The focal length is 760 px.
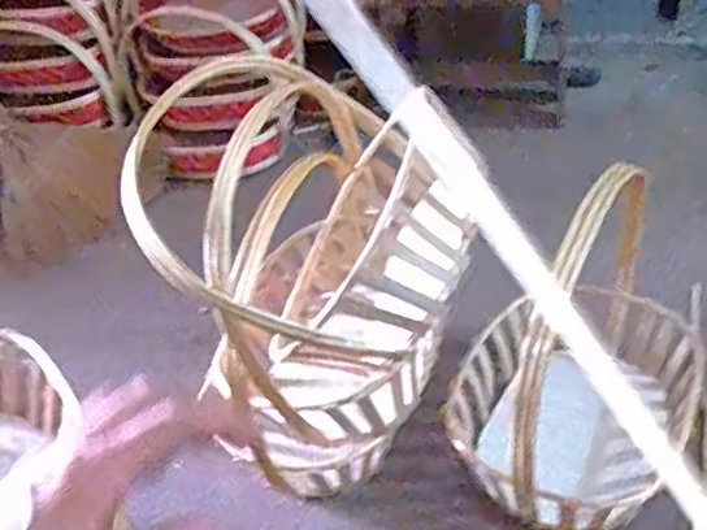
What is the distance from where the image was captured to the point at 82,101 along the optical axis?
5.848 feet

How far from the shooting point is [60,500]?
27.9 cm

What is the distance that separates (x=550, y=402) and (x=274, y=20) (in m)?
1.11

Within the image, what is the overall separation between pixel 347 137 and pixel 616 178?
40.0 cm

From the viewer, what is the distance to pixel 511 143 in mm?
1935

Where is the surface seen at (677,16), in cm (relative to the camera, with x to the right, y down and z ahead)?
(91.0, -69.9, 212.6)

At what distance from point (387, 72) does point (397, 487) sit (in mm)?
1152

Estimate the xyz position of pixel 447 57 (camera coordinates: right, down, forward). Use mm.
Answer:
(231, -509, 1859)

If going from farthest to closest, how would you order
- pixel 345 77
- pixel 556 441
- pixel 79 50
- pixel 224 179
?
pixel 345 77 > pixel 79 50 > pixel 556 441 > pixel 224 179

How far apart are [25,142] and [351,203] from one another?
3.425 ft

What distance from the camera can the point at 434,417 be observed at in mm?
1073

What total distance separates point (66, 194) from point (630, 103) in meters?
1.41

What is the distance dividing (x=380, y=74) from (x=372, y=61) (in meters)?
0.04

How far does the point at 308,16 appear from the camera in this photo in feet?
5.79

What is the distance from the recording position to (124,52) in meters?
1.74

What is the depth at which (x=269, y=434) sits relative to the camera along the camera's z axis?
0.95 m

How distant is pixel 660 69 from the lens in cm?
192.7

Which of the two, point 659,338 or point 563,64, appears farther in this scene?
point 563,64

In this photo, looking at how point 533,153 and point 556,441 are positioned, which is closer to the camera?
point 556,441

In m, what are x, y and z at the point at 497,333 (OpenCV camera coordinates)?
(0.205, 0.097, 1.082)

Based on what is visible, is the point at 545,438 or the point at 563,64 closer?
the point at 545,438

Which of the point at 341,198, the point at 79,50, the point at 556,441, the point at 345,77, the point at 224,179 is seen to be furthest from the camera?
the point at 345,77

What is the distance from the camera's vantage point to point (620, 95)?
190.5cm
